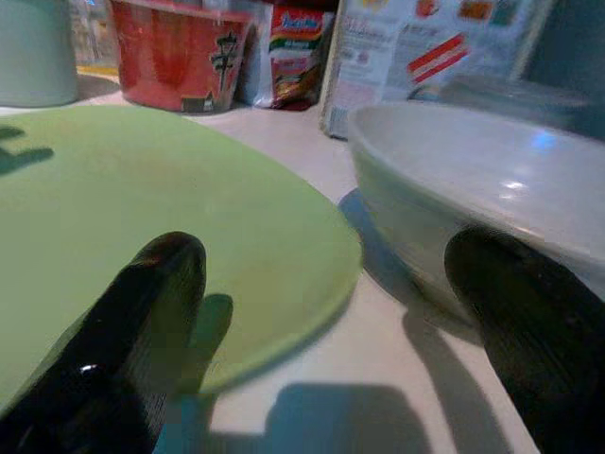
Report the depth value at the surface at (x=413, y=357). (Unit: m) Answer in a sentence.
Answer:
The surface at (x=413, y=357) sits 0.14 m from the camera.
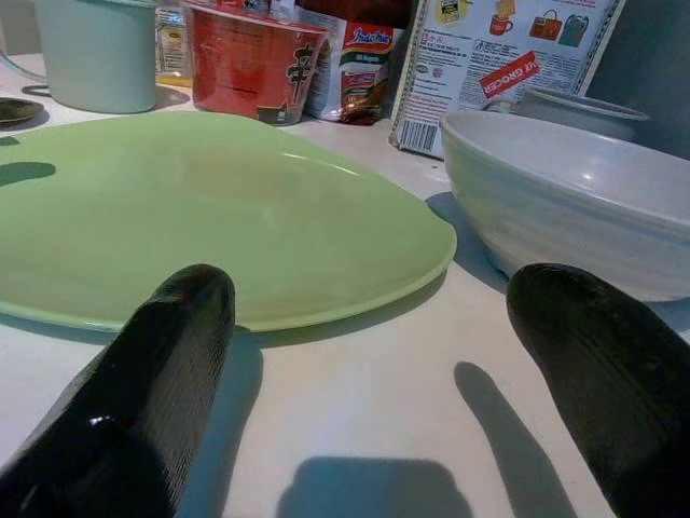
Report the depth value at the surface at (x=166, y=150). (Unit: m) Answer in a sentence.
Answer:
The surface at (x=166, y=150) sits 0.28 m from the camera.
